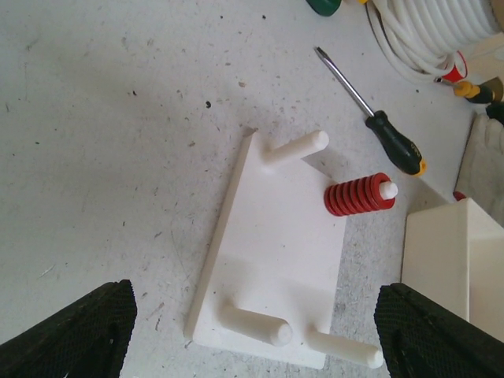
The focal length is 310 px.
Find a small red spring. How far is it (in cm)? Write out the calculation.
Position in the image: (357, 196)
Endpoints: (354, 179), (362, 212)
Size in the image = sqrt((362 - 354)^2 + (212 - 179)^2) = 34 px
Physical size: about 2.8 cm
Distance = focal length * physical size / size in the image = 310 * 2.8 / 34 = 25.5 cm
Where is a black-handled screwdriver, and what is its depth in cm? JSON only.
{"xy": [402, 150], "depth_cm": 35.8}
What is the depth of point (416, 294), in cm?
8.3
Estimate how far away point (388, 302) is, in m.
0.10
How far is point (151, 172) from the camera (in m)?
0.20
